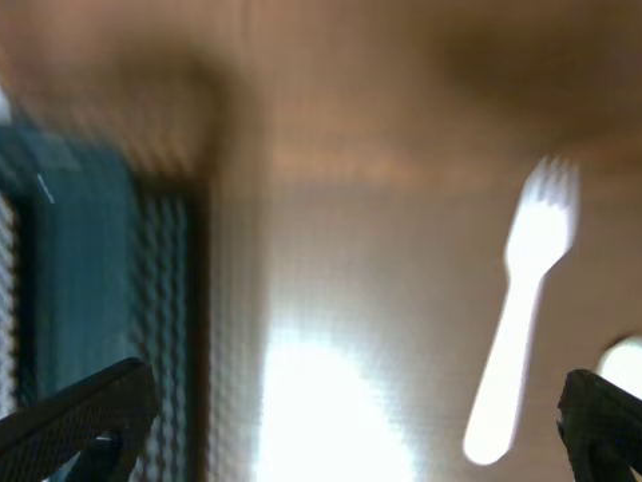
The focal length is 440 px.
What distance separates the surface at (x=309, y=194) from the camera, in centimeters? Digits only.
25.1
Camera distance of the surface at (x=14, y=309), in centimeters? Digits only.
26.8
Check whether the distance from the camera to the surface at (x=191, y=89) is below 10 centimeters. (yes/no)
no
how far away is the surface at (x=434, y=205) from the camera in this shot
Answer in centimeters. Digits only.
23.7
